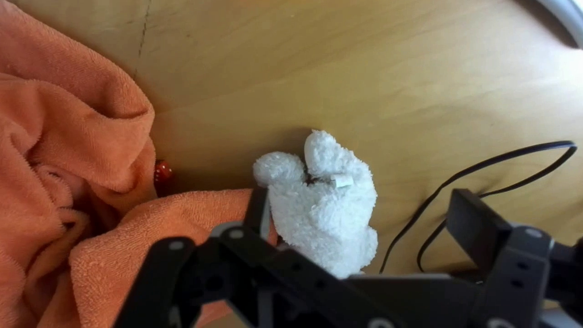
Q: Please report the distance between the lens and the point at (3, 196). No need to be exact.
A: 24 cm
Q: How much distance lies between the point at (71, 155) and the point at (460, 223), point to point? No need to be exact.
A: 28 cm
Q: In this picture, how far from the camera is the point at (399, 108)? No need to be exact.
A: 29 cm
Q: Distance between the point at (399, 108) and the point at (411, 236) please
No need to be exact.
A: 14 cm
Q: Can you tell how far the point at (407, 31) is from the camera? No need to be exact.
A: 27 cm
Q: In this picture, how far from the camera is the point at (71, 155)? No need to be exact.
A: 27 cm
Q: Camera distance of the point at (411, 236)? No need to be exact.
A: 35 cm
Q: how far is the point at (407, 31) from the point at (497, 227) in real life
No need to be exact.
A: 19 cm
